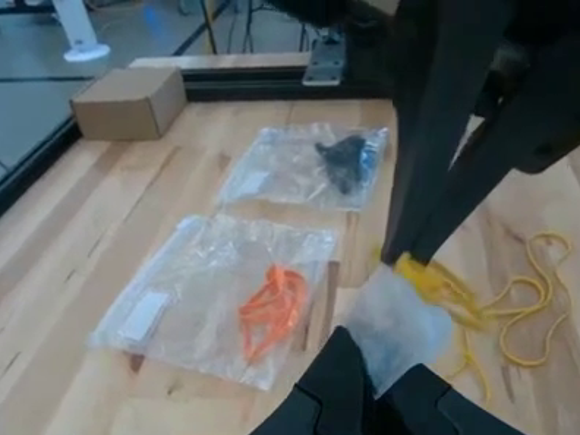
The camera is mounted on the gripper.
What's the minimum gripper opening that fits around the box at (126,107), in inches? 5.5 in
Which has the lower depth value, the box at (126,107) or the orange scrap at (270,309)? the orange scrap
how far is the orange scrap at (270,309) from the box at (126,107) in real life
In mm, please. 358 mm
